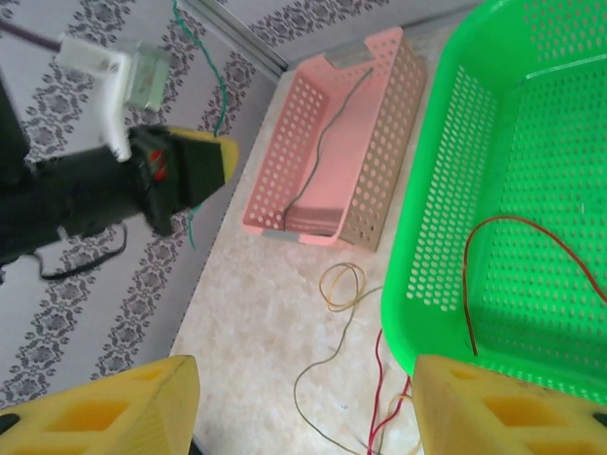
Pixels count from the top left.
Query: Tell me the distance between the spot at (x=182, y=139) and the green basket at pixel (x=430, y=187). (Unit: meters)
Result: 0.224
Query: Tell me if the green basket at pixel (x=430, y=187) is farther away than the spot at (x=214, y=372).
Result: No
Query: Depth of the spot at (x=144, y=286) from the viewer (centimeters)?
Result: 77.2
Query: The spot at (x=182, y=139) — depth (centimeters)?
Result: 28.7
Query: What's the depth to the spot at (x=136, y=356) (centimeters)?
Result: 78.0
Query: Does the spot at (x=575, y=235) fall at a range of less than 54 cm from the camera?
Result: Yes
